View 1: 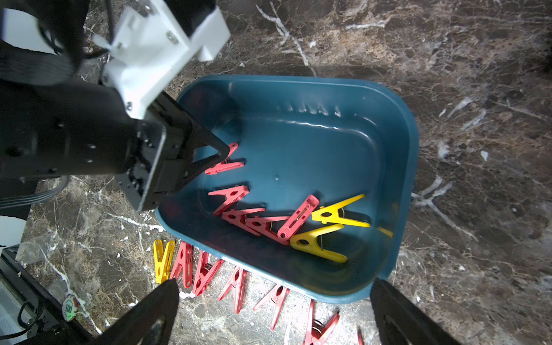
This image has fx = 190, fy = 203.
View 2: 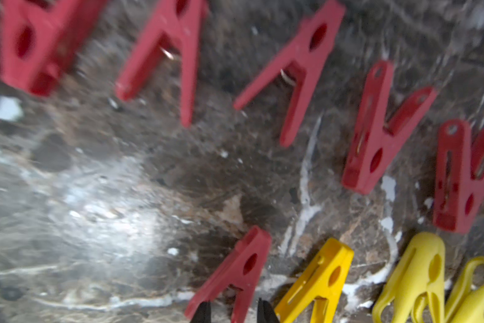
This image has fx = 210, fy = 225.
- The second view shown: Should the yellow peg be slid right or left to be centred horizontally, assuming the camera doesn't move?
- Left
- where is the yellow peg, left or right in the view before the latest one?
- Left
